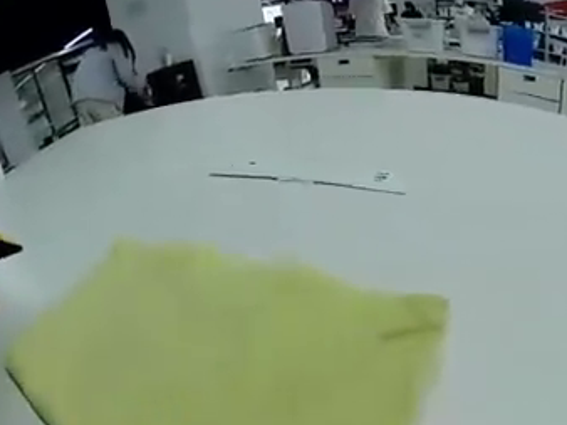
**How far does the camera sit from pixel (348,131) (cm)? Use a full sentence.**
From the lens, pixel (348,131) is about 60cm away.

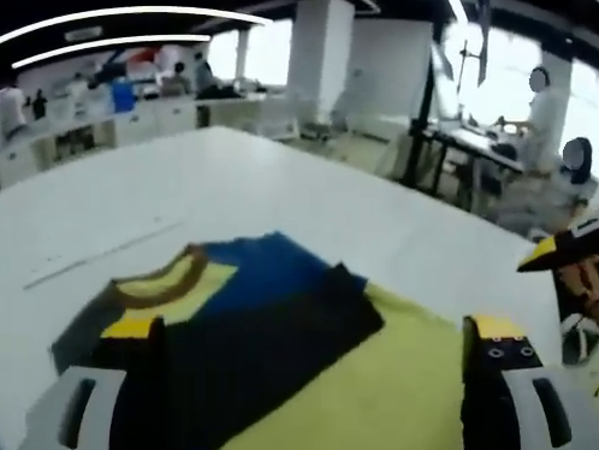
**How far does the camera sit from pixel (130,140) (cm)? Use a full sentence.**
From the lens, pixel (130,140) is about 170cm away.

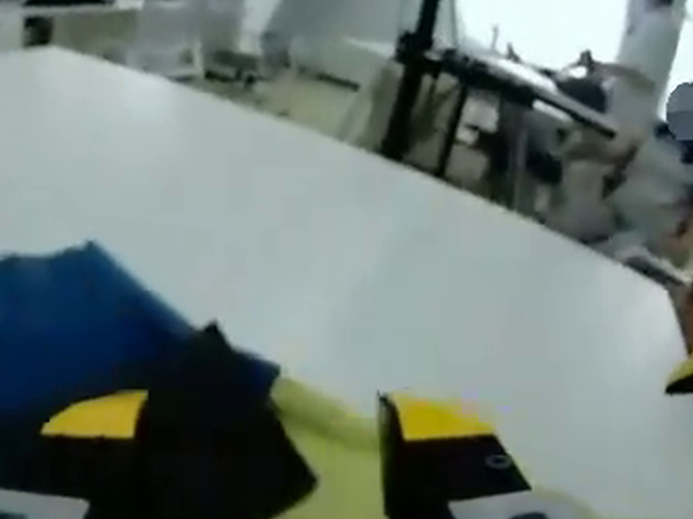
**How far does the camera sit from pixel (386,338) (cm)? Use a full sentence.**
From the lens, pixel (386,338) is about 25cm away.

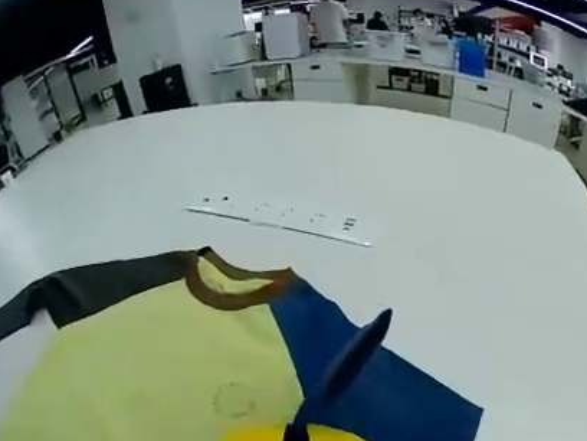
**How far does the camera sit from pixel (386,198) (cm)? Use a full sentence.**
From the lens, pixel (386,198) is about 43cm away.

